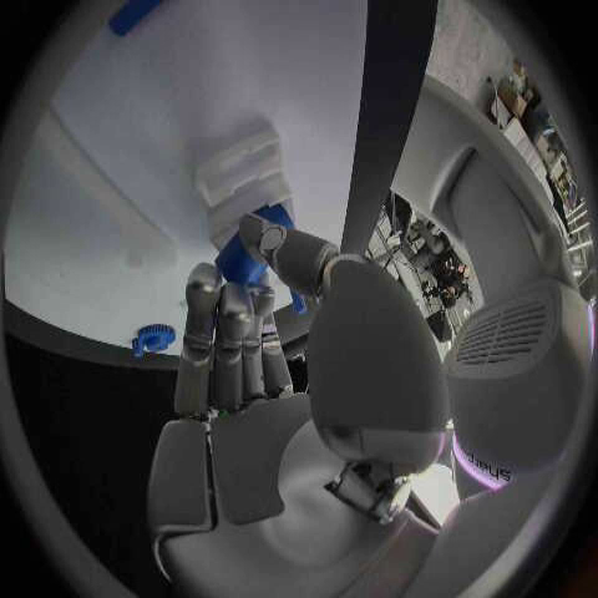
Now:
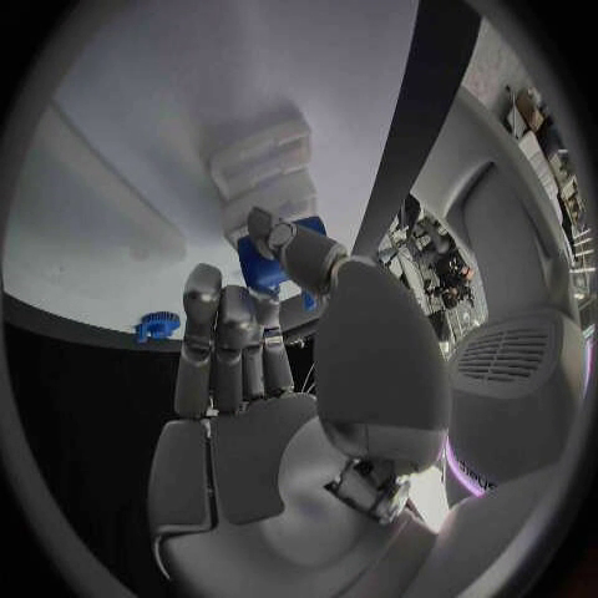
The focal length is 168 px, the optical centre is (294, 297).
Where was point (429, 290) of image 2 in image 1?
[427, 292]
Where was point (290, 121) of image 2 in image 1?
[265, 129]
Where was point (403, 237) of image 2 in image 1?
[397, 242]
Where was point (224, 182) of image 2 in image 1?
[208, 190]
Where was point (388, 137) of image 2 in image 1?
[358, 136]
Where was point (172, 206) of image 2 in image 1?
[163, 214]
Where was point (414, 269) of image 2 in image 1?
[410, 273]
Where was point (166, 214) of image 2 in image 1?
[157, 222]
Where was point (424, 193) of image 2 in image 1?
[408, 192]
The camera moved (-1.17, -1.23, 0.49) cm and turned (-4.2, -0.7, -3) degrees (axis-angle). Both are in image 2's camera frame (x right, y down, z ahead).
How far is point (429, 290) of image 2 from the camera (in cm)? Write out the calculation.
In image 1: (427, 292)
Lens distortion: too large to triangulate
Estimated depth ≈ 185.3 cm
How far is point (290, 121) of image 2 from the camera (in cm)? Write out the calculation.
In image 1: (265, 129)
Lens distortion: too large to triangulate
Estimated depth ≈ 7.3 cm
